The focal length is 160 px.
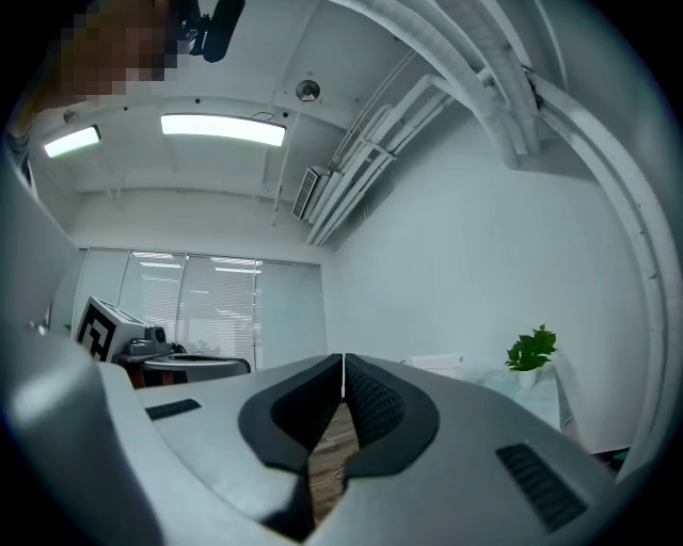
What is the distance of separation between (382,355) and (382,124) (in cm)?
232.6

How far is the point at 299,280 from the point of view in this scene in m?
2.581

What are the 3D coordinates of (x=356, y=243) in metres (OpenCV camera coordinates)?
(0.195, -0.432, 2.352)

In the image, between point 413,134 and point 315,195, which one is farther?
point 315,195

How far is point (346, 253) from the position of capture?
2.612 m

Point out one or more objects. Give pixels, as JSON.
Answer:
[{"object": "table", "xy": [538, 399]}]

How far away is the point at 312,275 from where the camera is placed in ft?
8.882

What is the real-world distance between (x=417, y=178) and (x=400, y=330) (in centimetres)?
154.6

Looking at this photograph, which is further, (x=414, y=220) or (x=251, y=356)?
(x=251, y=356)

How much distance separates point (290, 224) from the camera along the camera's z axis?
2815mm

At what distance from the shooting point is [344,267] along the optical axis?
263.9 centimetres

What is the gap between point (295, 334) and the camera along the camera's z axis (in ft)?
7.505

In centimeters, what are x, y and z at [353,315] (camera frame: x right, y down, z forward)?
(14.5, 61.0, 228.5)

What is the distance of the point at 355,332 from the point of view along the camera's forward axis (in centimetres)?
219.4

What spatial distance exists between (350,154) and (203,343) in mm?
3040

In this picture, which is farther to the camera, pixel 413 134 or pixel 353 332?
pixel 353 332

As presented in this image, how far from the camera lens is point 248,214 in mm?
2497

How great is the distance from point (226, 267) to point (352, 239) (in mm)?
1974
